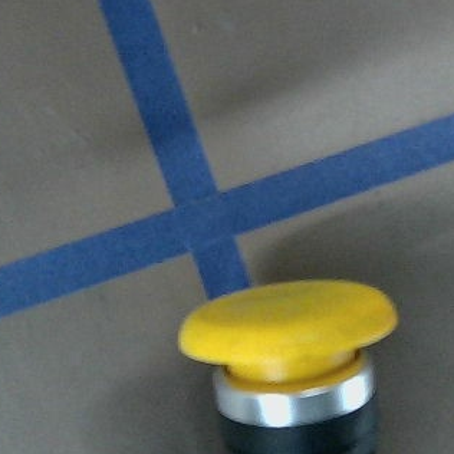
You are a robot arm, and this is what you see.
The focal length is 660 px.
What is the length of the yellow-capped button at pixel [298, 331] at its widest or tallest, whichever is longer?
Looks like 4.2 cm.
